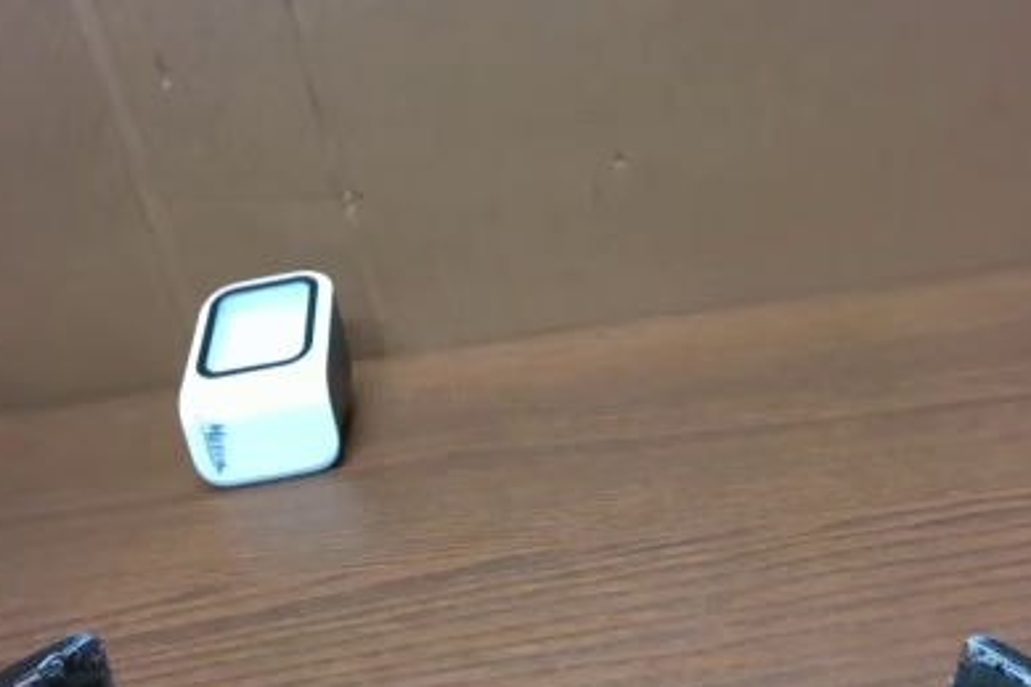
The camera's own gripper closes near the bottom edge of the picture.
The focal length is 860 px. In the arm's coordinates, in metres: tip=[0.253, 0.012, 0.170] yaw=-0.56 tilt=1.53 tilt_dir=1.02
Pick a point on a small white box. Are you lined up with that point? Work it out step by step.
Small white box: pixel (263, 393)
Going straight down, the gripper lands: below the picture
Error right in the picture ≈ -0.179 m
Error up in the picture ≈ 0.362 m
Picture right, in the arm's axes = (cos(yaw), sin(yaw)) = (cos(-0.56), sin(-0.56)) = (0.847, -0.531)
Picture up, in the arm's axes = (-sin(yaw), cos(yaw)) = (0.531, 0.847)
Move = error right * picture right + error up * picture up = -0.179 * (0.847, -0.531) + 0.362 * (0.531, 0.847) = (0.041, 0.402) m
Goal = tip + move = (0.253, 0.012) + (0.041, 0.402) = (0.294, 0.414) m
Length of the move = sqrt(0.041^2 + 0.402^2) = 0.404 m
Lined up (within 0.02 m)? 0.404 >= 0.02, so no
